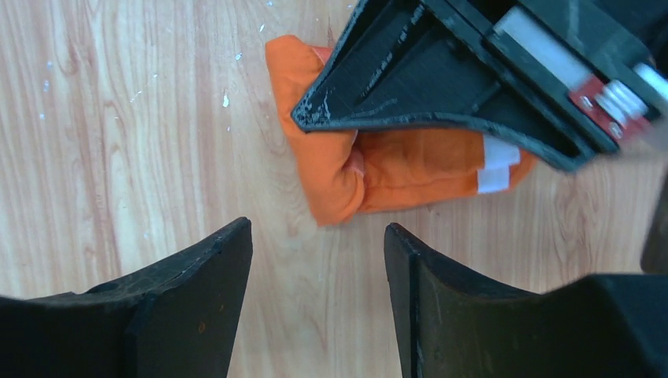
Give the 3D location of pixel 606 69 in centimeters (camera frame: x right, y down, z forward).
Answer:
(7.3, -3.1, 8.9)

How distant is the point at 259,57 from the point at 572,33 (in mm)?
152

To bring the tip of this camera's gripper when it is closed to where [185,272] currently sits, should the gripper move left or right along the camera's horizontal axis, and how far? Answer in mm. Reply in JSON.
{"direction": "left", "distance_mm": 32}

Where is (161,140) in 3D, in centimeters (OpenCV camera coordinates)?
(-9.6, -2.7, 19.2)

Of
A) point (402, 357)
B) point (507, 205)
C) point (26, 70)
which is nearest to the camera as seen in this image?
point (402, 357)

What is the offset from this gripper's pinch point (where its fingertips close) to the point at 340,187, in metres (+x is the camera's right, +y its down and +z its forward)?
(0.011, -0.018, 0.019)

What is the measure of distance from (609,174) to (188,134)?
28.2 cm

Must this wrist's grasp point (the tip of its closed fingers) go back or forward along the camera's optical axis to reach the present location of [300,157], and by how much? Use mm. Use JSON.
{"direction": "forward", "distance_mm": 20}

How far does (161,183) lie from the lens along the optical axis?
0.639 ft

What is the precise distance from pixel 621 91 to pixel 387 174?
0.375 feet

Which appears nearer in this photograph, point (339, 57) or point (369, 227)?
point (339, 57)

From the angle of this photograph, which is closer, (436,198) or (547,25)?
(547,25)

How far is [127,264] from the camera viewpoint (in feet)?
0.65

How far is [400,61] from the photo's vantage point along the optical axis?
13.8 centimetres

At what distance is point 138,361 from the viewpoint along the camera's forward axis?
6.4 centimetres

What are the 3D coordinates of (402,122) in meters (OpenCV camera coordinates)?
(0.029, -0.026, 0.138)

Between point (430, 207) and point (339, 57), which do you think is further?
point (430, 207)

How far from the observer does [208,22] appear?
0.19m

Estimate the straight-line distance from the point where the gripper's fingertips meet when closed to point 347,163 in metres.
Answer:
0.04

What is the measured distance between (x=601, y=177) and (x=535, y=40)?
0.633 feet

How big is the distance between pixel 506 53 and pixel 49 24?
0.22m

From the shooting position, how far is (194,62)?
0.19 metres

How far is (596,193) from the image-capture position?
23.6 centimetres

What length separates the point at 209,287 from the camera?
0.10 metres

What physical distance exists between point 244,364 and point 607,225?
0.881 feet

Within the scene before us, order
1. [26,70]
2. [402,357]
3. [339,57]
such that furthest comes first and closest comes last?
[26,70], [339,57], [402,357]

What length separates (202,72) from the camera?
19.1 cm
